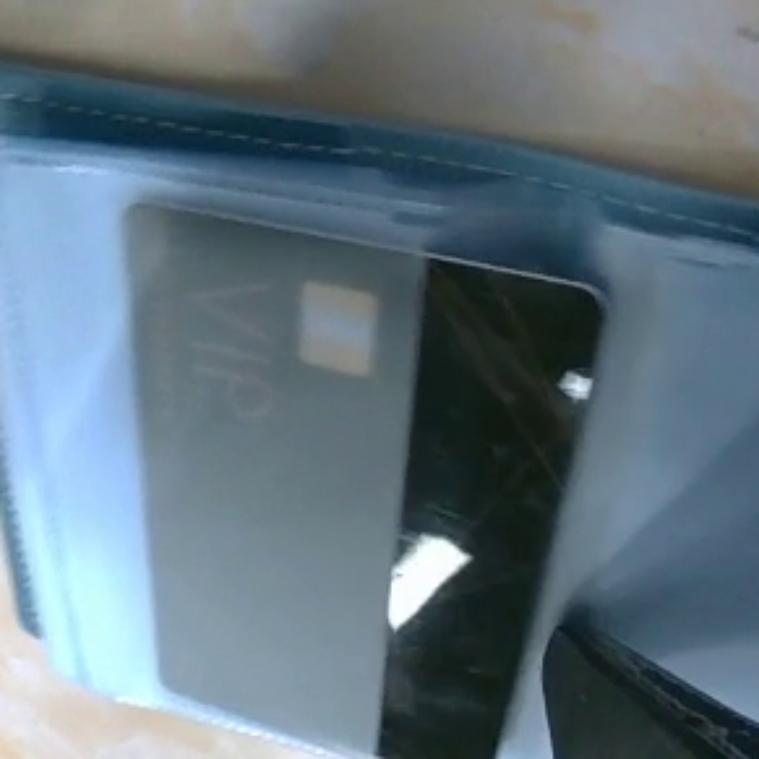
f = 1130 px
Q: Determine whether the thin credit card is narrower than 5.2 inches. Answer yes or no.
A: yes
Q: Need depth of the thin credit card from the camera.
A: Close to 5.3 inches.
